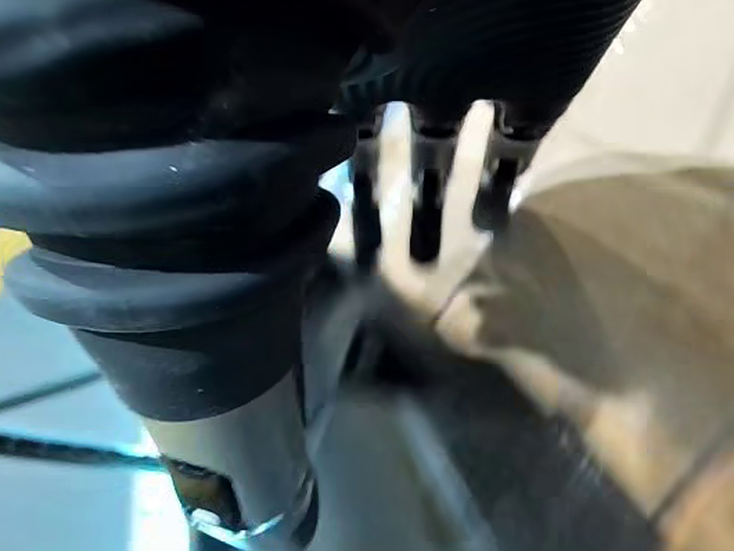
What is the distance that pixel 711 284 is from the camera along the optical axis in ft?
0.41

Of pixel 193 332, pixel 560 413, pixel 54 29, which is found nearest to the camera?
pixel 54 29

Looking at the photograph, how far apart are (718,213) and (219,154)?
15.3 centimetres

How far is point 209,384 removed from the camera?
68 millimetres

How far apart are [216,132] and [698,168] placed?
0.16 metres

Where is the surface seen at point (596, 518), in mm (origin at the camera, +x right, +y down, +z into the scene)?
(63, 66, 115)

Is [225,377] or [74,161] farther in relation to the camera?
[225,377]

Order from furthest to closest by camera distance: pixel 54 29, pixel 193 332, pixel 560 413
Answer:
1. pixel 560 413
2. pixel 193 332
3. pixel 54 29

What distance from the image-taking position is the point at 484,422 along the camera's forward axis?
0.456 feet

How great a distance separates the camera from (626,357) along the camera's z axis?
13.0 centimetres

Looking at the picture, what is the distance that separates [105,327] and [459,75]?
3.12 inches

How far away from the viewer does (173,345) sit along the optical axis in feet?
0.20

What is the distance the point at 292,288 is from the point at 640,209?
135 mm

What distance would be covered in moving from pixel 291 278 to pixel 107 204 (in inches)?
1.00

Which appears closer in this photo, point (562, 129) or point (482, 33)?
point (482, 33)

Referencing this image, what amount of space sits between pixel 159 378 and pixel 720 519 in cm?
13.3

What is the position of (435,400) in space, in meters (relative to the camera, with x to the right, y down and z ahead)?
(0.025, 0.045, 0.150)

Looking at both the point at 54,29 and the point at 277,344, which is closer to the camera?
the point at 54,29

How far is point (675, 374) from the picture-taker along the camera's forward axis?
0.401 feet

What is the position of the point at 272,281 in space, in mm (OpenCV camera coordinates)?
(-14, 1, 61)

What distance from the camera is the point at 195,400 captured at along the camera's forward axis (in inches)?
2.72

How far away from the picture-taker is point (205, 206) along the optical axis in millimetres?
52

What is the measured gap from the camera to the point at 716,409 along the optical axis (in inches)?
4.48
